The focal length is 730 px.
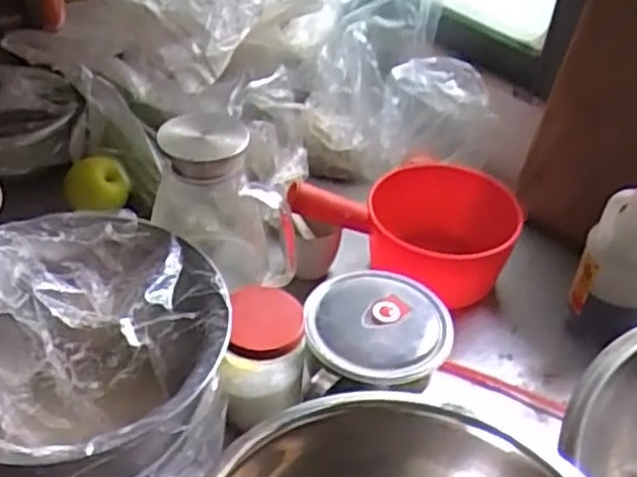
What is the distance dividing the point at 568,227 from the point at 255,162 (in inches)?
16.74

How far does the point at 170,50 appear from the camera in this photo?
910mm

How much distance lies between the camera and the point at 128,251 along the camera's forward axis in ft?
2.430

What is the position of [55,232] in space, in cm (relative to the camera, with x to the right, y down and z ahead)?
(-25.8, -0.6, 71.0)

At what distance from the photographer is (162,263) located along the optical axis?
0.712 m

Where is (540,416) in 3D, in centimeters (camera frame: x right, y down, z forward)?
(23.4, 18.8, 78.3)

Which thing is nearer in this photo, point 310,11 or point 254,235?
point 254,235

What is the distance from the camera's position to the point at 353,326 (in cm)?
71.8

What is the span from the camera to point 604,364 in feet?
2.201

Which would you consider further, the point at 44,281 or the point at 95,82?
the point at 95,82

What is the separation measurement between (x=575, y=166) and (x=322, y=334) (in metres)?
0.413

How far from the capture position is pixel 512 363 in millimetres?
827

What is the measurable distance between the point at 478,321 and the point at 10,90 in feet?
2.151

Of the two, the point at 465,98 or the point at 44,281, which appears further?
the point at 465,98

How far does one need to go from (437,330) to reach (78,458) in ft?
1.166

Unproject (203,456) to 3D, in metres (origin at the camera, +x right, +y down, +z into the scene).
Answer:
(-0.100, 0.191, 0.634)

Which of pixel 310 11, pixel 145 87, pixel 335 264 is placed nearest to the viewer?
pixel 335 264

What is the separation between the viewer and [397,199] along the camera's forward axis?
3.003ft

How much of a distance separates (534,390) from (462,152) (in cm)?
34.8

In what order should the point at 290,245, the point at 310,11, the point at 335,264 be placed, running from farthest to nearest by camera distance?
the point at 310,11
the point at 335,264
the point at 290,245

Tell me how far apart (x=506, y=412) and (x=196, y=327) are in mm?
344

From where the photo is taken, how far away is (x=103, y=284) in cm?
70.0

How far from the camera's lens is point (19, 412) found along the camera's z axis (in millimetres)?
659
